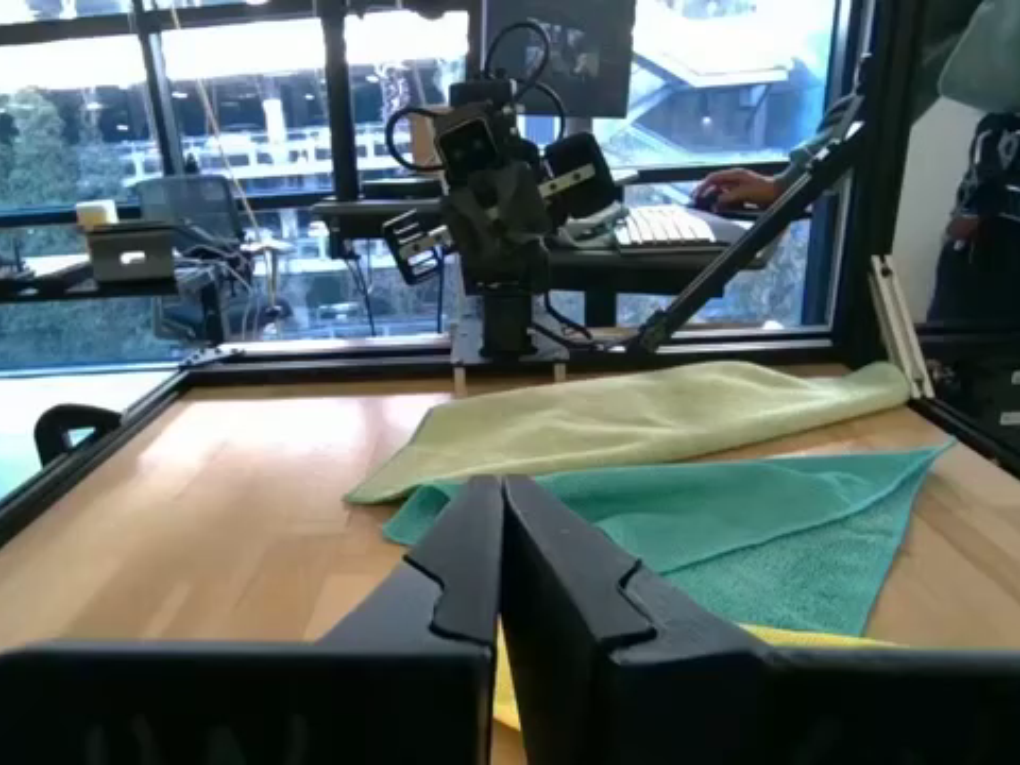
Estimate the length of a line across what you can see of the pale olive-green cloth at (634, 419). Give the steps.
Real size ≈ 46.4 cm
Edge pixels: (396, 453), (905, 381)
Size in the image = √((905 − 396)² + (453 − 381)²) = 514 px
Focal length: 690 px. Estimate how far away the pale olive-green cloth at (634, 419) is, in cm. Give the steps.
Distance from the camera = focal length × real size ÷ size in the image = 690 × 46.4 ÷ 514 = 62.3 cm
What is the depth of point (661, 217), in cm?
119.9
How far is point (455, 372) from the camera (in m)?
0.75
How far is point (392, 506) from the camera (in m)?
0.50
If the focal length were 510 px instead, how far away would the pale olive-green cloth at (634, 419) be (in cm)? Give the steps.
Distance from the camera = focal length × real size ÷ size in the image = 510 × 46.4 ÷ 514 = 46.0 cm
